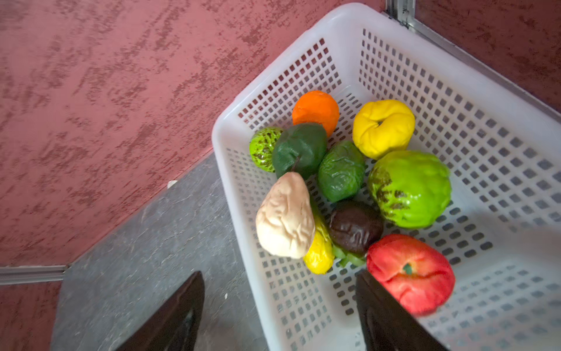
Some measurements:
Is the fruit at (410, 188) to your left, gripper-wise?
no

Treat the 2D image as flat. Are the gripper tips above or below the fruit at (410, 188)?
In the 2D image, the gripper tips are below the fruit at (410, 188).

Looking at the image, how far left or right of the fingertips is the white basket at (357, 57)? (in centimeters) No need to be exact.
Just about 12 cm right.

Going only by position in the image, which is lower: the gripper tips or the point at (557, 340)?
The point at (557, 340) is lower in the image.

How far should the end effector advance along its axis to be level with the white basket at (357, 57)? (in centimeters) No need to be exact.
26 cm.

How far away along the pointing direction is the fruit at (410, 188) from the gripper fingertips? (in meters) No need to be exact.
0.09 m along the approach axis.

